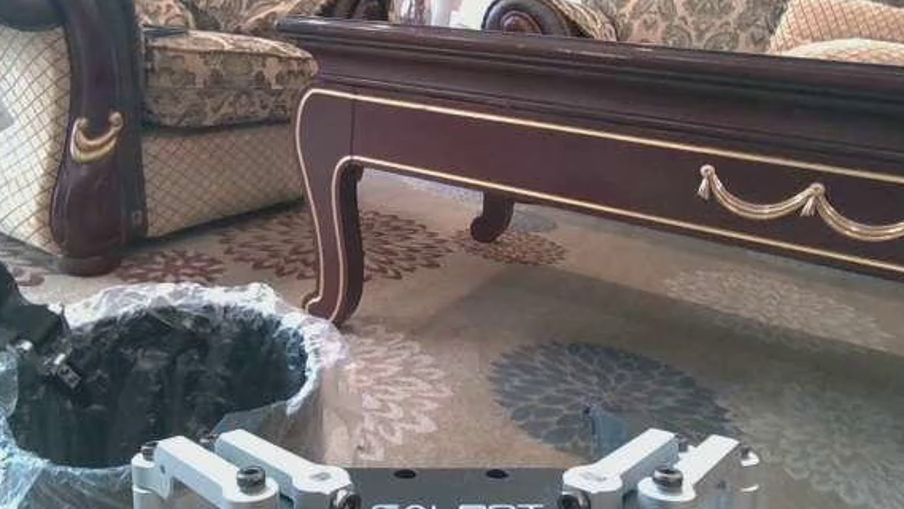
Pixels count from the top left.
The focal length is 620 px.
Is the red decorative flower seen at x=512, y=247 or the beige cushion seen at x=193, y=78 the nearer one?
The beige cushion.

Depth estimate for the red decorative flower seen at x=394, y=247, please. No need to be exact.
157 cm.

